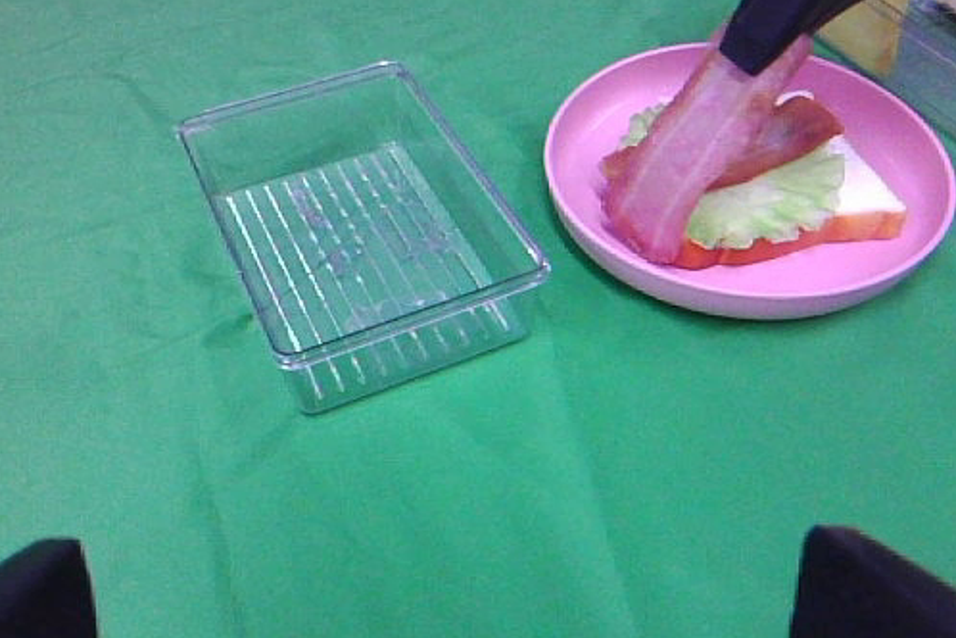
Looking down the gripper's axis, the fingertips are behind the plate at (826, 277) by 0.356 m.
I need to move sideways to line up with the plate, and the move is 0.198 m right.
